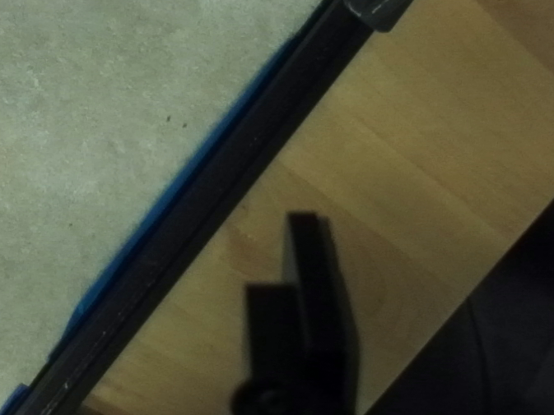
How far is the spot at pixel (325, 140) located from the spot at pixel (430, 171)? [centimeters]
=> 5.4 cm.
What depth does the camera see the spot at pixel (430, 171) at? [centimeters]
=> 41.1 cm.
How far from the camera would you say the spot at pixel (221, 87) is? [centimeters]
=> 36.7 cm.
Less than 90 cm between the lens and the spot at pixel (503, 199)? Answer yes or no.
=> Yes.
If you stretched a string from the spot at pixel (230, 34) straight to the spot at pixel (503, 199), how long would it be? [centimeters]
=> 15.8 cm.
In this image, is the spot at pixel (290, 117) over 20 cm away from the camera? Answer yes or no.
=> Yes.
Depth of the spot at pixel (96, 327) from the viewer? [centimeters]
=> 37.5 cm.
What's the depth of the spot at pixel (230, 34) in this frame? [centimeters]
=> 36.0 cm.
